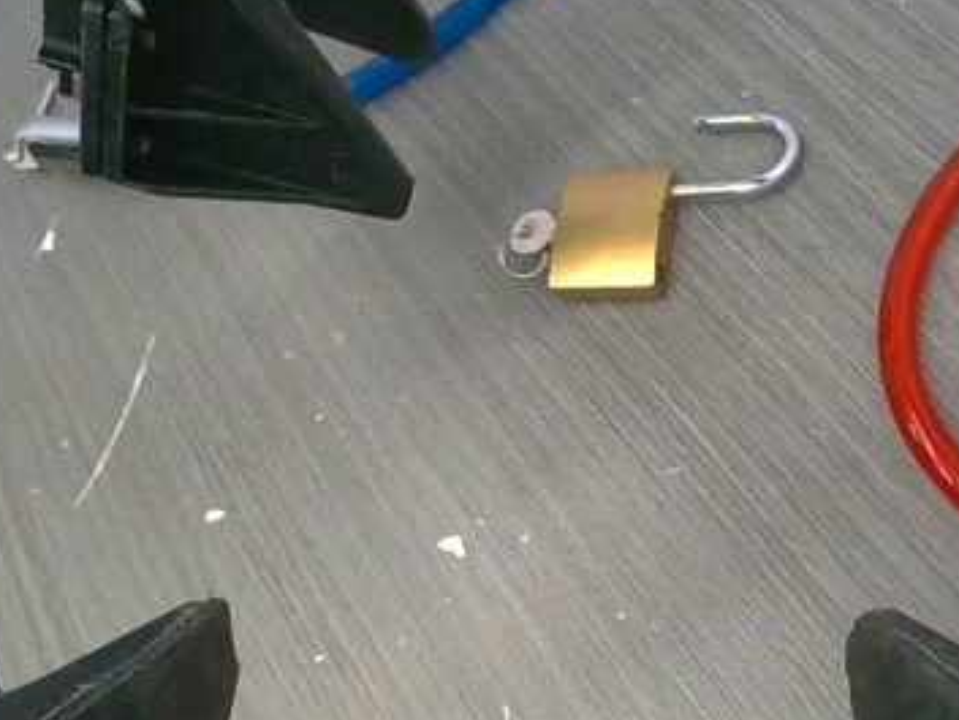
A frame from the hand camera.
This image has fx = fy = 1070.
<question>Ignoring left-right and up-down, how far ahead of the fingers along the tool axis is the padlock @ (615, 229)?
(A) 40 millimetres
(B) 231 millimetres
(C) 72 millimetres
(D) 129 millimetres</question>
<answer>B</answer>
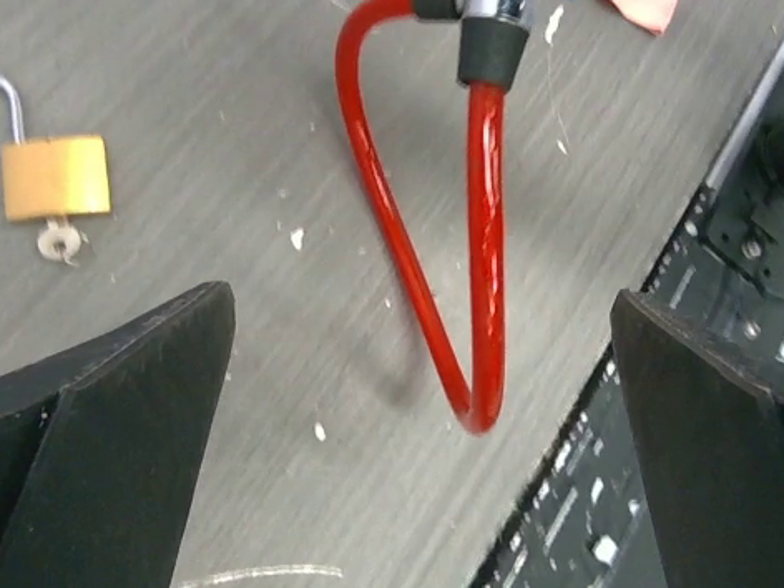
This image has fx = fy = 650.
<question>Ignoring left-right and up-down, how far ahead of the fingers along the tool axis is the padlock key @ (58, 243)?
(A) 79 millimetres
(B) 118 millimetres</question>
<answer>B</answer>
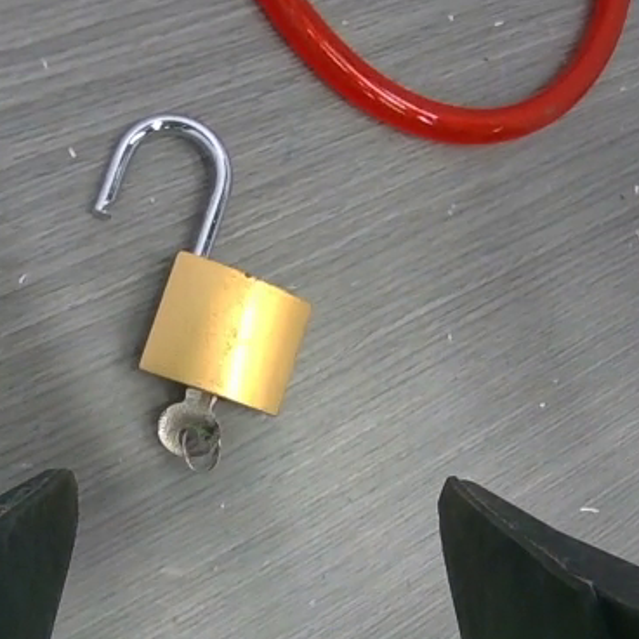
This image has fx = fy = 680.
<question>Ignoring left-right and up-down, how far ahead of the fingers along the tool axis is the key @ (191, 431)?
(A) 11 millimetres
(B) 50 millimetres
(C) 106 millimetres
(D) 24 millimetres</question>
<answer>B</answer>
